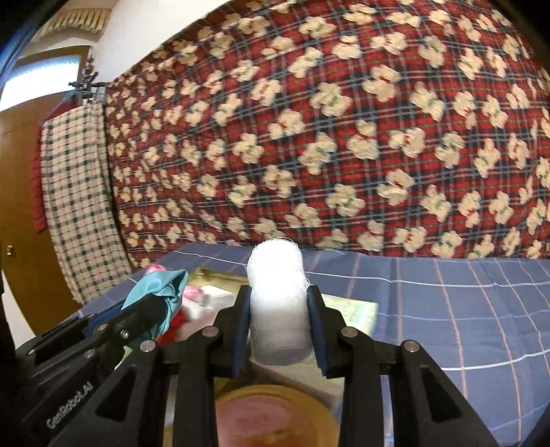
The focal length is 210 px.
Q1. From this vantage point, how far off is the point at (449, 240)?
A1. 34.9 cm

Q2. Estimate how far from the lens the point at (253, 195) is.
A2. 48.8 cm

Q3. Compute the depth of the blue checked cloth at (447, 309) in camera coordinates.
A3. 23.1 cm

